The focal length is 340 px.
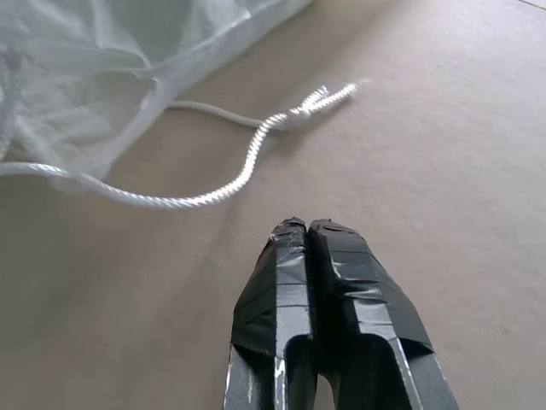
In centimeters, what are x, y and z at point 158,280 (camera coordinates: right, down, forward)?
(-3.7, 2.5, 11.0)

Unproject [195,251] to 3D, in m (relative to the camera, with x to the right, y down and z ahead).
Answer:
(-0.026, 0.016, 0.117)

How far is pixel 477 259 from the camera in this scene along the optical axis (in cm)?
11.7

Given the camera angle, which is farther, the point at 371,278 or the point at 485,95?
the point at 485,95

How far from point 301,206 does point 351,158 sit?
0.033 meters

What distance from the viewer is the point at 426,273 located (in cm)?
11.4

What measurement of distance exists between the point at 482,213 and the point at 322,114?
0.257 feet

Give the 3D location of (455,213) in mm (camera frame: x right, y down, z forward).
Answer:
(71, 3, 128)

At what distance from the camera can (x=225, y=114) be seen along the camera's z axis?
15.3 cm

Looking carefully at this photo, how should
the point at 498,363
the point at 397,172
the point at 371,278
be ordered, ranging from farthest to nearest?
1. the point at 397,172
2. the point at 498,363
3. the point at 371,278

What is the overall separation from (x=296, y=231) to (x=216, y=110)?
9.0cm

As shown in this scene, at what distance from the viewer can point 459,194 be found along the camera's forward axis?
0.436 feet

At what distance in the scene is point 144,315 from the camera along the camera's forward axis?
0.104 metres

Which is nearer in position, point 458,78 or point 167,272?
point 167,272

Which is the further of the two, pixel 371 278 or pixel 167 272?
pixel 167 272

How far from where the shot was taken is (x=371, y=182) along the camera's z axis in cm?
13.6

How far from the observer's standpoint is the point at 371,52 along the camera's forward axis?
0.176 metres

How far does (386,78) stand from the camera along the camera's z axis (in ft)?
0.542

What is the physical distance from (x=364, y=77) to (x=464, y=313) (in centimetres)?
11.4

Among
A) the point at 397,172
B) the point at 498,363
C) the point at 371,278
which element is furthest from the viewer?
the point at 397,172

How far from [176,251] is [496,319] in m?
0.106

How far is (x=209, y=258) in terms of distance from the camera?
0.116 m

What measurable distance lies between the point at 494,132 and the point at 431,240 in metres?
0.066
